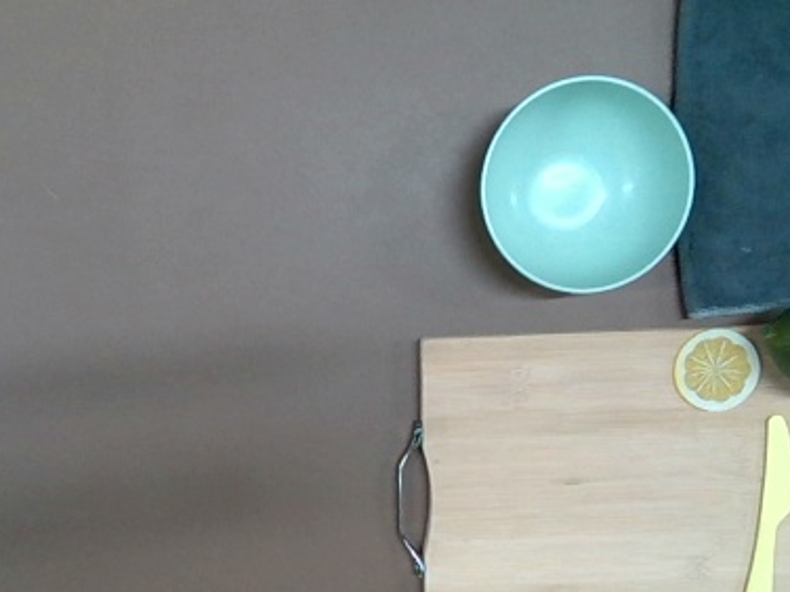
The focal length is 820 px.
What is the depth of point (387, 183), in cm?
55.8
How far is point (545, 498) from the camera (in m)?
0.59
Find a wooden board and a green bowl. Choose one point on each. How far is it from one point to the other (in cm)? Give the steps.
Wooden board: pixel (595, 498), depth ≈ 58.5 cm
Green bowl: pixel (587, 173), depth ≈ 54.5 cm
Difference in the image plane ≈ 22.5 cm
Depth difference = 58.5 − 54.5 = 4.0 cm
Total distance = √(difference in the image plane² + depth difference²) = √(22.5² + 4.0²) = 22.9 cm
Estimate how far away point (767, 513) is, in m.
0.58
